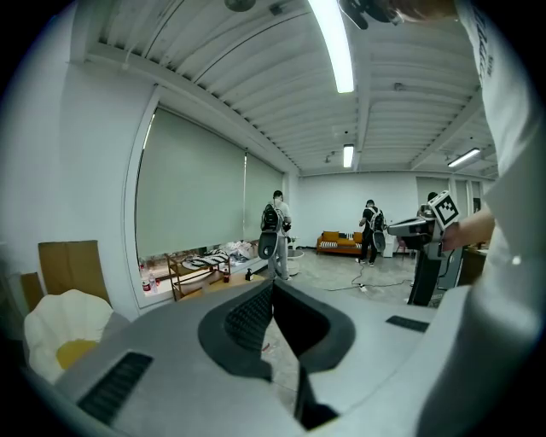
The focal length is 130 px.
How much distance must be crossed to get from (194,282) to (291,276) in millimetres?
1779

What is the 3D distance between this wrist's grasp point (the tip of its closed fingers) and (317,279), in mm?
2597

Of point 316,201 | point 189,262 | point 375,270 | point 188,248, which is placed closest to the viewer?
point 189,262

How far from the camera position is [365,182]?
143.41 inches

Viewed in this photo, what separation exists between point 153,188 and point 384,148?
14.933 feet

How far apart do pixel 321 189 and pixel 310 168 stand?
0.855m

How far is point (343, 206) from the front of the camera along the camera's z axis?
3.998m

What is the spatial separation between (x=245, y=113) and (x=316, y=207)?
358.6 centimetres

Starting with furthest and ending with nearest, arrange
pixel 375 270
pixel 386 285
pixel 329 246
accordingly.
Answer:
pixel 329 246 → pixel 375 270 → pixel 386 285

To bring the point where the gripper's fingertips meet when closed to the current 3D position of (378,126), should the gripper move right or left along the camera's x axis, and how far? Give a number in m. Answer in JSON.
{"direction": "right", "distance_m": 2.002}

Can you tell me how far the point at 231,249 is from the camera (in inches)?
91.84

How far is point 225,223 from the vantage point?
2.088m

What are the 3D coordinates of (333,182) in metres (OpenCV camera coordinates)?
(2.108, -1.262, 4.147)

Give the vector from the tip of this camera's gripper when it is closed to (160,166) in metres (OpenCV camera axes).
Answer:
(-1.312, -0.669, 1.059)

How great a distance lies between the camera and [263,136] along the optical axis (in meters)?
2.446

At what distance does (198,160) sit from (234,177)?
73.1cm

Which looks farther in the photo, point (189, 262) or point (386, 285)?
point (386, 285)

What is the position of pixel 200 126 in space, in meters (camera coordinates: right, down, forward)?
(-1.063, -1.369, 1.538)

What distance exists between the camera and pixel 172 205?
1.339 m

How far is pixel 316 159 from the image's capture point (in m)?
3.547

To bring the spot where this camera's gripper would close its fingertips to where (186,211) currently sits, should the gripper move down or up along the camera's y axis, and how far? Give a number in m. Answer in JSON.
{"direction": "up", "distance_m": 0.148}

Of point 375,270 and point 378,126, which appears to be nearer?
point 378,126

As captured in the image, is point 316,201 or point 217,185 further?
point 316,201

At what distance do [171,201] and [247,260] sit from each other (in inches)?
61.74

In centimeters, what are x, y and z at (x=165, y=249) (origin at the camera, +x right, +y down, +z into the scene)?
(-127.3, 37.0, 125.2)

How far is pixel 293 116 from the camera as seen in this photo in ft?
6.112

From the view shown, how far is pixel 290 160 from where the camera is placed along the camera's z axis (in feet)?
12.184
